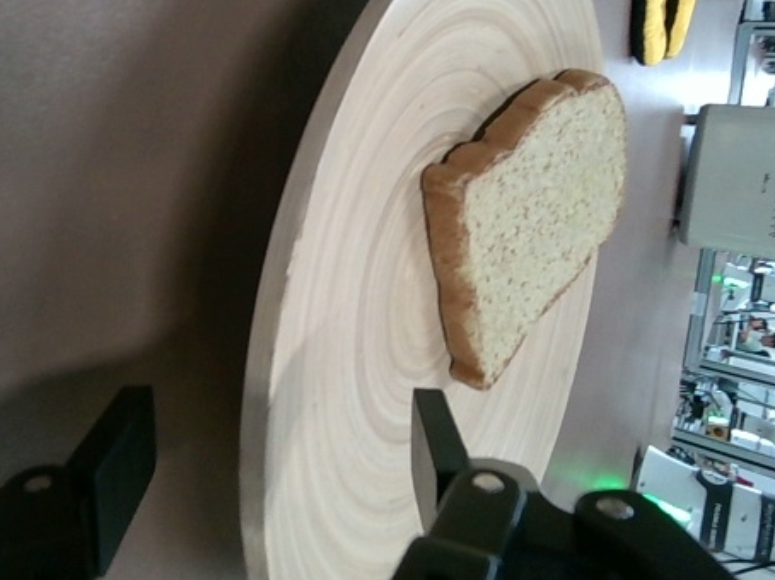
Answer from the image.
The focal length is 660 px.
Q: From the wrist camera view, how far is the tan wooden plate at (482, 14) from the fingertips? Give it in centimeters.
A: 17.3 centimetres
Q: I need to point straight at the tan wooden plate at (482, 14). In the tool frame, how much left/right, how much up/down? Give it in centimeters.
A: 7.1 centimetres right and 12.2 centimetres up
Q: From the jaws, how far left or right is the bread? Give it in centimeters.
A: 10.0 centimetres right
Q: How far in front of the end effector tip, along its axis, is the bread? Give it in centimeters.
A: 13.6 centimetres
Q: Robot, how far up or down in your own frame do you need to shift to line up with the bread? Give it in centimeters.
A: 4.8 centimetres up
